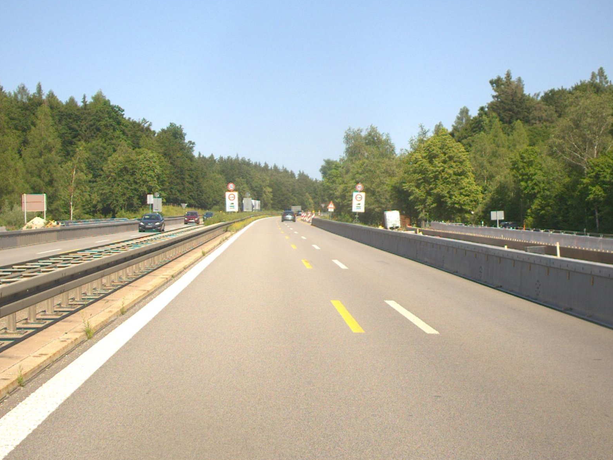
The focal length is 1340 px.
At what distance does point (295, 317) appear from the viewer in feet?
59.5

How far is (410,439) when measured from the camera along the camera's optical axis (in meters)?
8.78

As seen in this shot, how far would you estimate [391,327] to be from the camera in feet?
55.3

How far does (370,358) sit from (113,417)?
4.45 meters

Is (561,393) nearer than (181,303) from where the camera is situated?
Yes

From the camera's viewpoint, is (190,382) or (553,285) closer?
(190,382)

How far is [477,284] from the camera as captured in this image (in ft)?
87.3

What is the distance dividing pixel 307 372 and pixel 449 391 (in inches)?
61.6

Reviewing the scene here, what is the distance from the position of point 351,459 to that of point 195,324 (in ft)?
30.2

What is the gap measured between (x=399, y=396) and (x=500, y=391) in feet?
3.06

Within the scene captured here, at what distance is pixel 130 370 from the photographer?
39.6 ft

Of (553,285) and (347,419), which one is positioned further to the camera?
(553,285)

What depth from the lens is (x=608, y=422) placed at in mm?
9611

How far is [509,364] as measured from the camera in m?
13.1

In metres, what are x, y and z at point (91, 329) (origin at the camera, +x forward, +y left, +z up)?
(15.08, 2.42, -1.12)

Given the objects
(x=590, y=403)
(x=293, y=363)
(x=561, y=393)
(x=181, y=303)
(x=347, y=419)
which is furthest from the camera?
(x=181, y=303)

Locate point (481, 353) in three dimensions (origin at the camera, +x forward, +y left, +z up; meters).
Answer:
(14.01, -1.83, -1.28)

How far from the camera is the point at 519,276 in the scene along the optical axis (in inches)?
998

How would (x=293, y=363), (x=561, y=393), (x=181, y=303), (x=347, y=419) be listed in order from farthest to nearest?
1. (x=181, y=303)
2. (x=293, y=363)
3. (x=561, y=393)
4. (x=347, y=419)

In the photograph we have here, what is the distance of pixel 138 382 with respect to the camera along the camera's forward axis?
11.3 m

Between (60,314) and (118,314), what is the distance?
2.45ft

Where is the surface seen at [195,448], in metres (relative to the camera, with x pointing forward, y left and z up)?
(8.22, 0.68, -1.34)

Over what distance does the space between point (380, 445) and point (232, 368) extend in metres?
3.99
